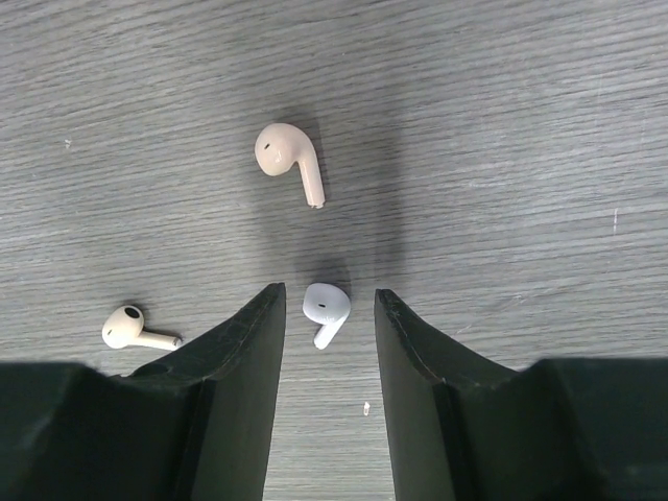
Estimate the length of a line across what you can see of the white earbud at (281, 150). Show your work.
True span ≈ 2.5 cm
Opposite edges: (259, 134), (321, 179)
Span in the image = √((321 - 259)² + (179 - 134)²) = 77 px
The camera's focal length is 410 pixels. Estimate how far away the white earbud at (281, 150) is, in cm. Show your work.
Distance = focal length × true span / span in the image = 410 × 2.5 / 77 = 13.3 cm
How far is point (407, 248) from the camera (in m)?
0.149
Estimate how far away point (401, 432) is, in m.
0.089
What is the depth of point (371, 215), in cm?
14.5
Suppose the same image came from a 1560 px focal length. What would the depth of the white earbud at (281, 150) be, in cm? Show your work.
Distance = focal length × true span / span in the image = 1560 × 2.5 / 77 = 50.6 cm
